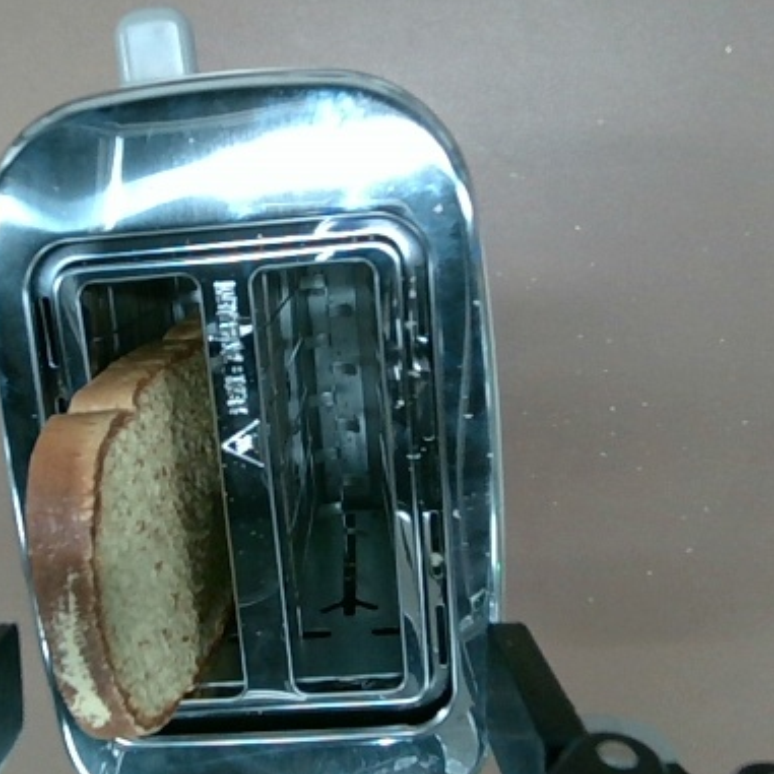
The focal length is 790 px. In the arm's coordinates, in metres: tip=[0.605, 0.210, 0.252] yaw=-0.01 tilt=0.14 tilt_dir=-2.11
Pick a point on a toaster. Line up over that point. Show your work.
Toaster: pixel (291, 206)
Where the gripper would land: (290, 486)
Offset right in the picture ~ 0.002 m
Offset up in the picture ~ 0.087 m
Picture right, in the arm's axes = (cos(yaw), sin(yaw)) = (cos(-0.01), sin(-0.01)) = (1.000, -0.010)
Picture up, in the arm's axes = (-sin(yaw), cos(yaw)) = (0.010, 1.000)
Move = offset right * picture right + offset up * picture up = 0.002 * (1.000, -0.010) + 0.087 * (0.010, 1.000) = (0.003, 0.087) m
Target = tip + move = (0.605, 0.210) + (0.003, 0.087) = (0.608, 0.297) m
Length of the move = sqrt(0.003**2 + 0.087**2) = 0.087 m
Lined up to begin with (within 0.02 m)? 0.087 >= 0.02, so no
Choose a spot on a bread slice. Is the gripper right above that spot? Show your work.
Bread slice: pixel (129, 557)
Where the gripper would land: (290, 486)
Offset right in the picture ~ -0.043 m
Offset up in the picture ~ -0.007 m
Picture right, in the arm's axes = (cos(yaw), sin(yaw)) = (cos(-0.01), sin(-0.01)) = (1.000, -0.010)
Picture up, in the arm's axes = (-sin(yaw), cos(yaw)) = (0.010, 1.000)
Move = offset right * picture right + offset up * picture up = -0.043 * (1.000, -0.010) + (-0.007) * (0.010, 1.000) = (-0.043, -0.007) m
Target = tip + move = (0.605, 0.210) + (-0.043, -0.007) = (0.562, 0.203) m
Length of the move = sqrt((-0.043)**2 + (-0.007)**2) = 0.044 m
Lined up (within 0.02 m)? 0.044 >= 0.02, so no
